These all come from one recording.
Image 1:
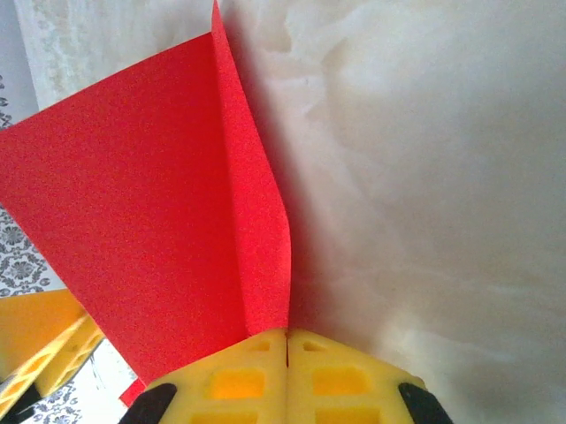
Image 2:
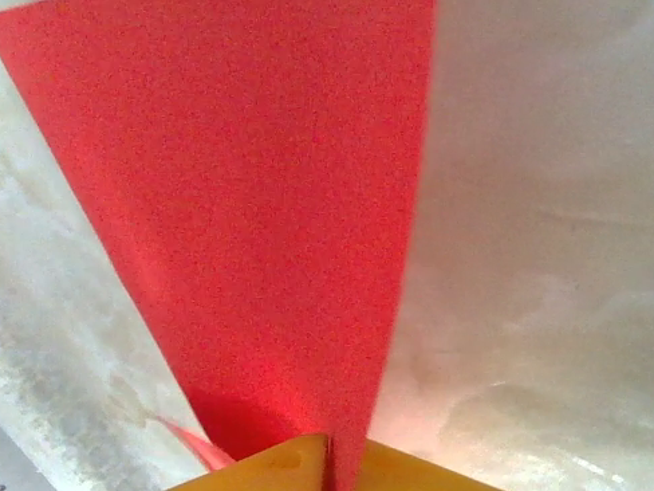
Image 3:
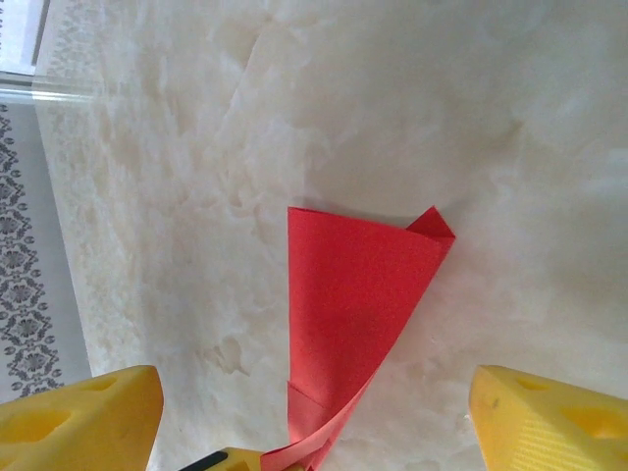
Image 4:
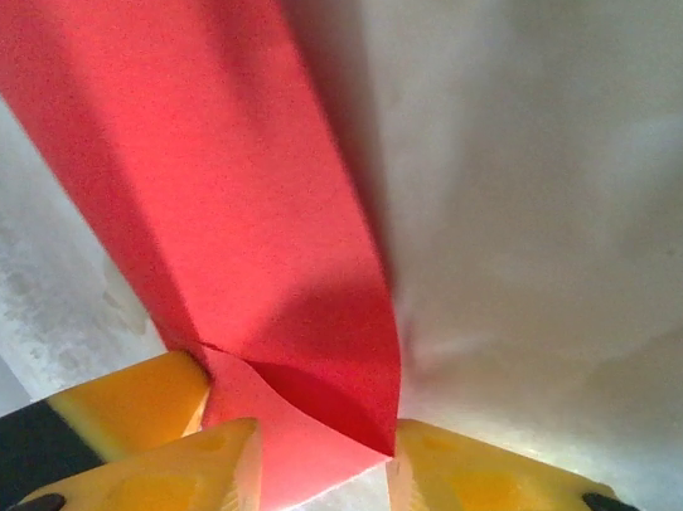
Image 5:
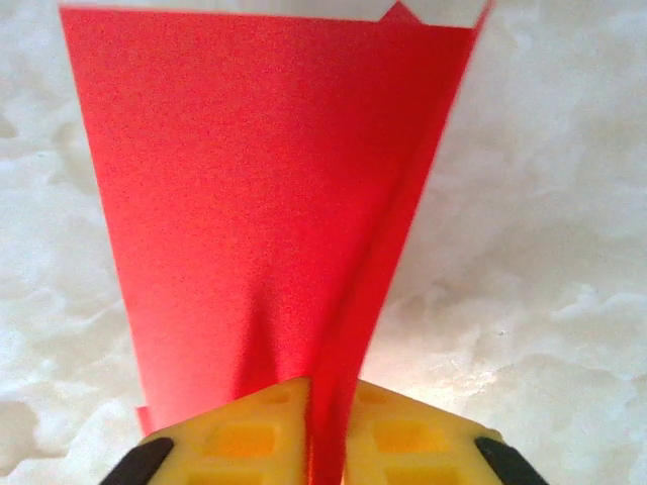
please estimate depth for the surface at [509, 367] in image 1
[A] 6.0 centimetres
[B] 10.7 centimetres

A

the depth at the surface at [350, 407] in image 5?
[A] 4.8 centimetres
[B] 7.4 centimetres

B

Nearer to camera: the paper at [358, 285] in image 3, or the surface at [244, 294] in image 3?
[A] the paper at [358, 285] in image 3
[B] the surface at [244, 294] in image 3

A

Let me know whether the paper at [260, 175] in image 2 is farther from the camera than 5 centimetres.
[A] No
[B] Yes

B

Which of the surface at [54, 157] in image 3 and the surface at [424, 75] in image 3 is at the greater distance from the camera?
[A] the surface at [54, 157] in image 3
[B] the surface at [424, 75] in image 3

A

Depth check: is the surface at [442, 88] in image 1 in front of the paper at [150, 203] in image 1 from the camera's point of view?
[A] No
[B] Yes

B

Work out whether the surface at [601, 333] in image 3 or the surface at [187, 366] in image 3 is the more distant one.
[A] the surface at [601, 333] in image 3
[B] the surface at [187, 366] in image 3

B

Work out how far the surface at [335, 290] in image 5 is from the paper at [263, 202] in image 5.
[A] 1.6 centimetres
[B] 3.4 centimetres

B

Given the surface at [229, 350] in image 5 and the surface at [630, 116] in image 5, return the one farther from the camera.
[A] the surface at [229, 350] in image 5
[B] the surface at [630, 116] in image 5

A

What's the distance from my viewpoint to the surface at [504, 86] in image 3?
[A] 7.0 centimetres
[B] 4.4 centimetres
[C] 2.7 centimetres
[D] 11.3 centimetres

D

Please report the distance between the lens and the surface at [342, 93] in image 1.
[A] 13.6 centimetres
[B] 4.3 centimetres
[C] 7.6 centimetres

C

